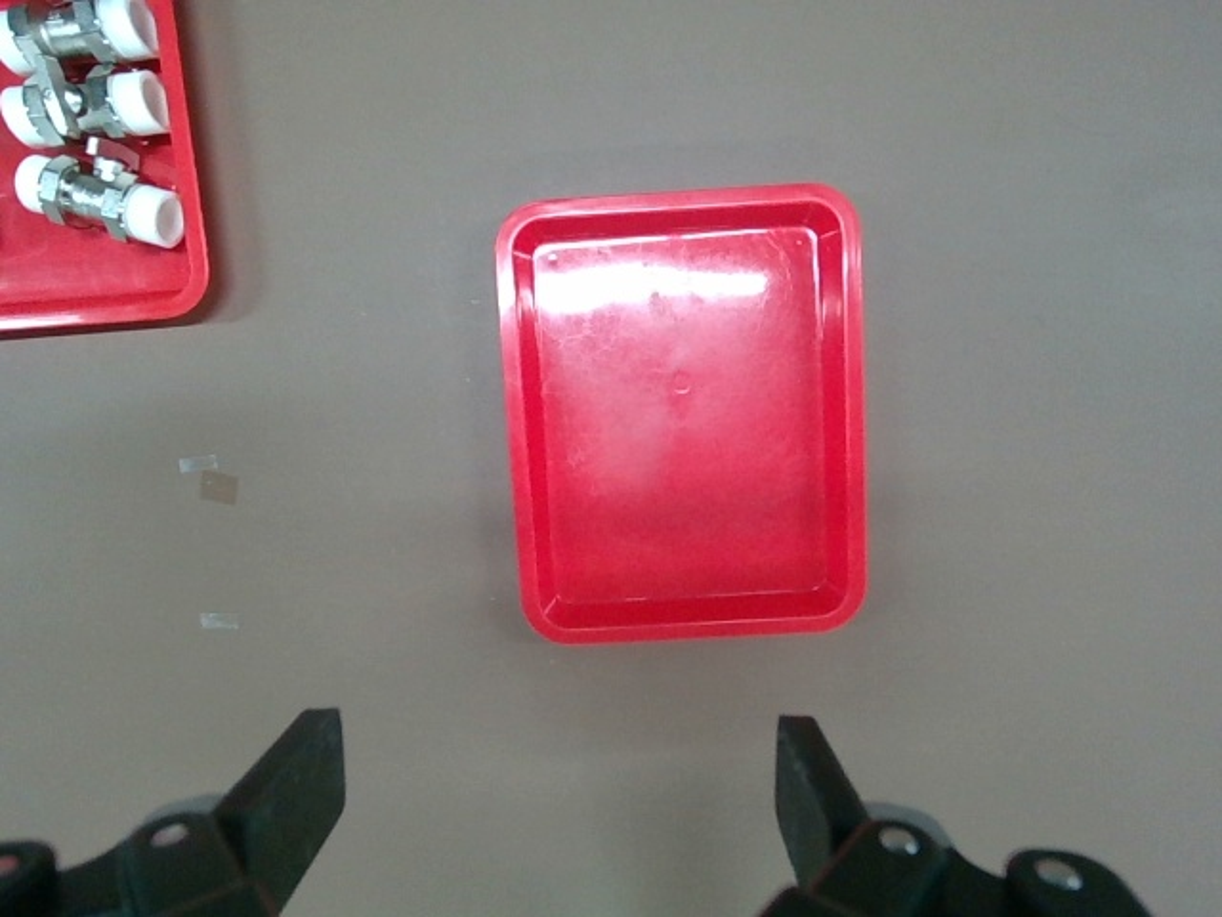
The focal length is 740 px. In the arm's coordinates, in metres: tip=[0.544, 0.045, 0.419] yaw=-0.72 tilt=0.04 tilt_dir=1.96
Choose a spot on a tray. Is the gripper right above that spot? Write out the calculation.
Tray: pixel (680, 329)
Going straight down, the gripper lands at: (616, 484)
Error right in the picture: about 0.050 m
Error up in the picture: about 0.120 m
Picture right, in the arm's axes = (cos(yaw), sin(yaw)) = (cos(-0.72), sin(-0.72)) = (0.752, -0.659)
Picture up, in the arm's axes = (-sin(yaw), cos(yaw)) = (0.659, 0.752)
Move = error right * picture right + error up * picture up = 0.050 * (0.752, -0.659) + 0.120 * (0.659, 0.752) = (0.117, 0.057) m
New position = tip + move = (0.544, 0.045) + (0.117, 0.057) = (0.661, 0.102) m
Distance to move = sqrt(0.117^2 + 0.057^2) = 0.130 m
Lined up (within 0.02 m)? 0.130 >= 0.02, so no
